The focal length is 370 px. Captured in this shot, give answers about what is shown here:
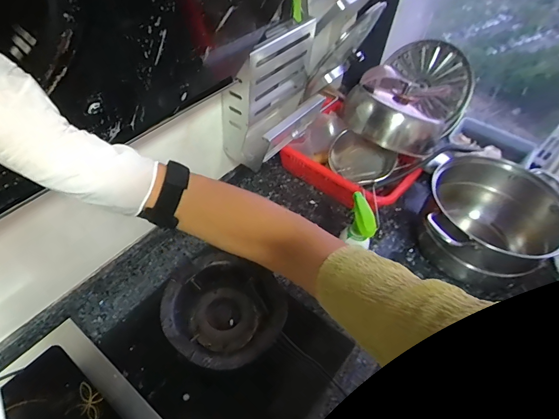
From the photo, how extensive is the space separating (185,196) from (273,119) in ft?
2.375

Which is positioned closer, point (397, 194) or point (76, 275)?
point (76, 275)

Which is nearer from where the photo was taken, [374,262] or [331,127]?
[374,262]

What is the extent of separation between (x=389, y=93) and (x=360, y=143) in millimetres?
146

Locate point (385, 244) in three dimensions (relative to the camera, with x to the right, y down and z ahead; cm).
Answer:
(27.5, 9.1, 99.8)

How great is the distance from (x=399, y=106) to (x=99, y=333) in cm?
88.6

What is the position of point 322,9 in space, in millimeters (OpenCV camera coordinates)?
(114, -542, 1026)

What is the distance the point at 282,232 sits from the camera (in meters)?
0.397

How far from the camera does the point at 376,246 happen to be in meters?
0.976

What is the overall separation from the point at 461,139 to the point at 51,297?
3.907 ft

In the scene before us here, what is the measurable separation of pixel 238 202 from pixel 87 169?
148 mm

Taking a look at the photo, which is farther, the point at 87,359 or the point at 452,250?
the point at 452,250

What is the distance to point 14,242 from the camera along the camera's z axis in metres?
0.715

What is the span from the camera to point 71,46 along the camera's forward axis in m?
0.357

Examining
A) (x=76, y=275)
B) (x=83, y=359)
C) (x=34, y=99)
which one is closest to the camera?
(x=34, y=99)

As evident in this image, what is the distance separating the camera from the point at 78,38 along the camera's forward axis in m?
0.355

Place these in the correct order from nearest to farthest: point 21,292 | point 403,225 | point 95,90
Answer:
point 95,90, point 21,292, point 403,225

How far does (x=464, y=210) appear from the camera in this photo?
109.4 cm

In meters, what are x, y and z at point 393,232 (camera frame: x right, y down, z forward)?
(0.303, 0.062, 1.023)

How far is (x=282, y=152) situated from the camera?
1.032 metres

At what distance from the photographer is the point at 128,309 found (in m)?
0.800

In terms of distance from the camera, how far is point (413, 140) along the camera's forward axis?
1022 millimetres

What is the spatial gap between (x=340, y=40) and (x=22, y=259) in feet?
2.809
